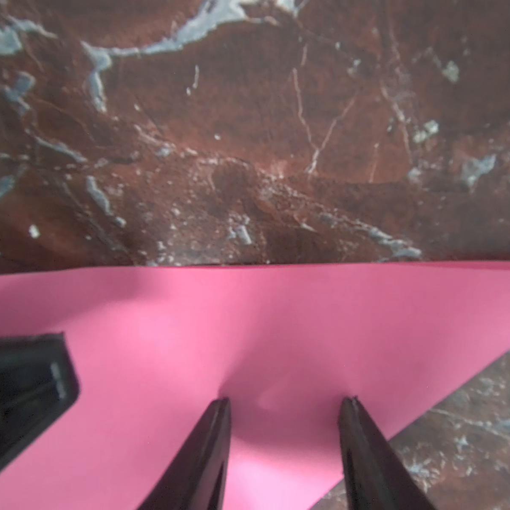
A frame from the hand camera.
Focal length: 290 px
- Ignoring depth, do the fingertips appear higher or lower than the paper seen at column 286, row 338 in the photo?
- In the photo, the fingertips appear lower than the paper seen at column 286, row 338.
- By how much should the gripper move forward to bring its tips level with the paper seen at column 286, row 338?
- 0.007 metres from the fingertips.
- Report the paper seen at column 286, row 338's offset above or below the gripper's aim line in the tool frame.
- It's 0.024 metres up in the gripper's frame.
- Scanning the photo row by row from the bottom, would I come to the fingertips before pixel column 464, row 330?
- Yes.
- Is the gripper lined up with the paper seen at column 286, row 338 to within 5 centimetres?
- yes
